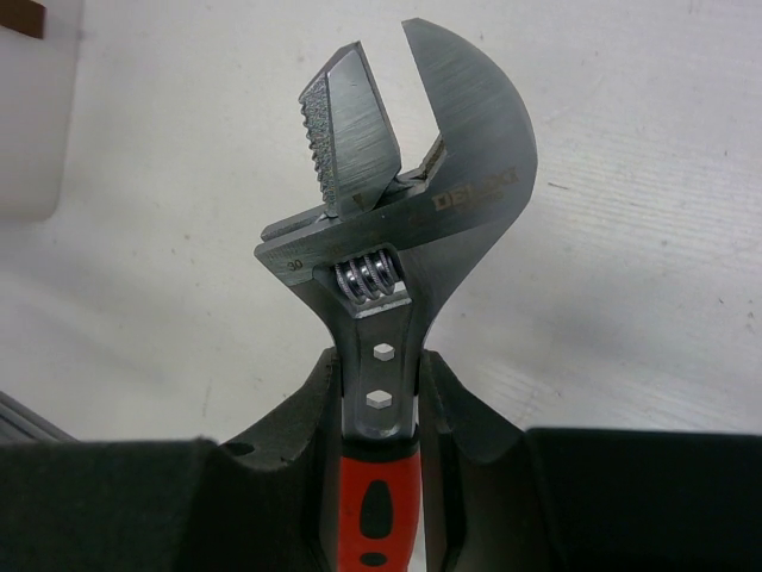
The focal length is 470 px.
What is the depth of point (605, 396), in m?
0.219
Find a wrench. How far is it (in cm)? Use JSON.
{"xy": [376, 256], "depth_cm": 11.5}
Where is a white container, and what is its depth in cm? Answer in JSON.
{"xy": [38, 68], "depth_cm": 31.5}
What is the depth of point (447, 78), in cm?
9.7
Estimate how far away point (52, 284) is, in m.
0.374
